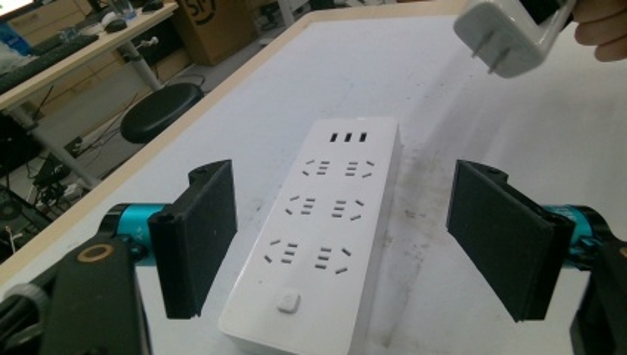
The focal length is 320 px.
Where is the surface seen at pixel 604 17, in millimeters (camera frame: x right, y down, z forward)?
(191, -106, 210)

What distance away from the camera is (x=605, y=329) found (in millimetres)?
64

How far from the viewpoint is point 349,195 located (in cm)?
24.7

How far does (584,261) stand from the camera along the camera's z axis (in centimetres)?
7.2

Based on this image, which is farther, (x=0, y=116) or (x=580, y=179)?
(x=0, y=116)

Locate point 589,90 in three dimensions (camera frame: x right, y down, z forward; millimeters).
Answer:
(259, -82, 300)

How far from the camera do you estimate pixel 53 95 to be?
1499 millimetres

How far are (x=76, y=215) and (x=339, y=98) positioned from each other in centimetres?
35.8

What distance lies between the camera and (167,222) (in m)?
0.071

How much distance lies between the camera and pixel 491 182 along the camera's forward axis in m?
0.088

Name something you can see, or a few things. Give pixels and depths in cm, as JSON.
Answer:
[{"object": "power strip", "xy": [326, 238], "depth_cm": 22.5}]

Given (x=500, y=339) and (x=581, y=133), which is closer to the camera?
(x=500, y=339)

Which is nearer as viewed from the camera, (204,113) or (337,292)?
(337,292)

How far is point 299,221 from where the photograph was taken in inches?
9.53

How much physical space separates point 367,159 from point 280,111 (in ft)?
0.621

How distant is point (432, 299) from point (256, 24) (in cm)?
286.4

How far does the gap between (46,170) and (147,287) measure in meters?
2.113

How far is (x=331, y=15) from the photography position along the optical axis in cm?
63.0
